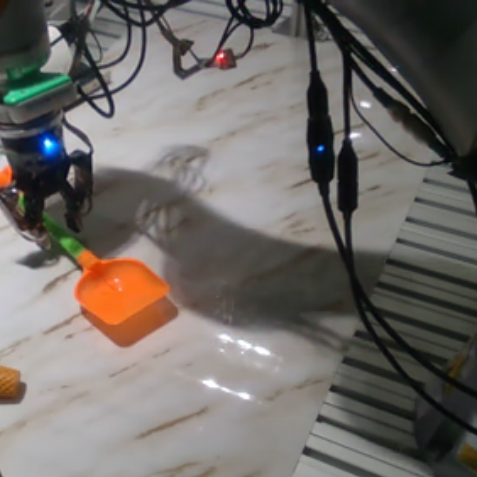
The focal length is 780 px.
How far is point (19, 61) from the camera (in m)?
0.851
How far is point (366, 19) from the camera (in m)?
0.542
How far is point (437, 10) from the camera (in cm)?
50.5
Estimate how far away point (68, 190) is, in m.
1.004
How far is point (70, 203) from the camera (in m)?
1.038
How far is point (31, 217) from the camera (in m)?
1.007
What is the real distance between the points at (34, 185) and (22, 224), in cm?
5.2
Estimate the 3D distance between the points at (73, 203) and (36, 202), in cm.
6.0
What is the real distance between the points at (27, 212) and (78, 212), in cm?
6.8
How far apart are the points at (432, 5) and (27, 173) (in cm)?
57.8
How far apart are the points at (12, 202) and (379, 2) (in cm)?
56.4
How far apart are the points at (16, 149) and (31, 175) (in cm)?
4.5
